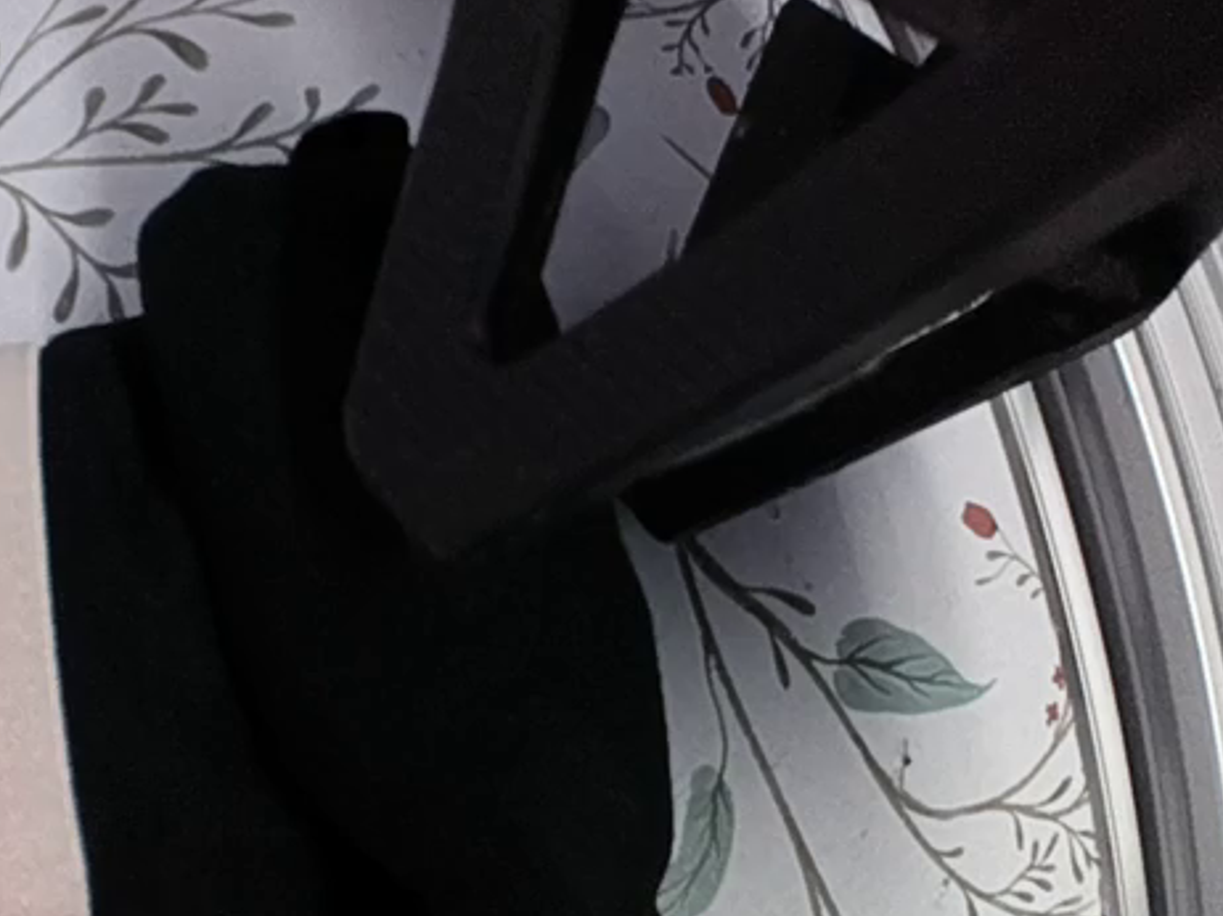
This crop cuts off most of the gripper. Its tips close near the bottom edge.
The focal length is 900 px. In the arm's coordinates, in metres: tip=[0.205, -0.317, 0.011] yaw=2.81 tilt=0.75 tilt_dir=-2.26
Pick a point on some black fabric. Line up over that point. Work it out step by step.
Black fabric: at (189, 750)
Going straight down, the gripper lands at: (512, 883)
Offset right in the picture ≈ -0.038 m
Offset up in the picture ≈ 0.020 m
Picture right, in the arm's axes = (cos(yaw), sin(yaw)) = (cos(2.81), sin(2.81)) = (-0.946, 0.326)
Picture up, in the arm's axes = (-sin(yaw), cos(yaw)) = (-0.326, -0.946)
Move = offset right × picture right + offset up × picture up = -0.038 × (-0.946, 0.326) + 0.020 × (-0.326, -0.946) = (0.029, -0.031) m
Target = tip + move = (0.205, -0.317) + (0.029, -0.031) = (0.234, -0.348) m
Length of the move = √(0.029² + (-0.031)²) = 0.042 m
Lined up already (within 0.02 m)? 0.042 ≥ 0.02, so no
